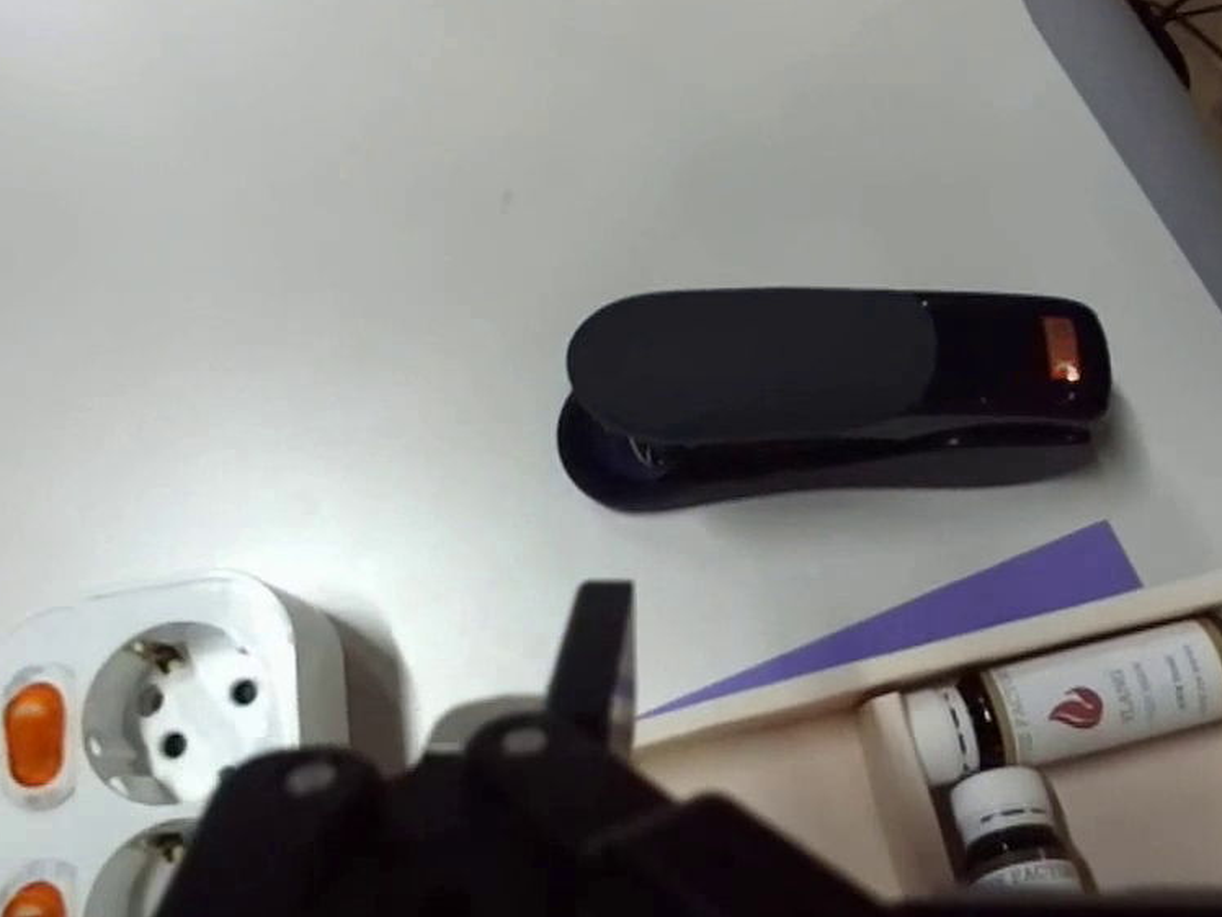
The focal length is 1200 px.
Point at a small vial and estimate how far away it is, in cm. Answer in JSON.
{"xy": [1069, 703], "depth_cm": 27.1}
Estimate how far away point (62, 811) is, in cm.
25.5
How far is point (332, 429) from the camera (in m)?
0.318
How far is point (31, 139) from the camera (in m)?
0.342
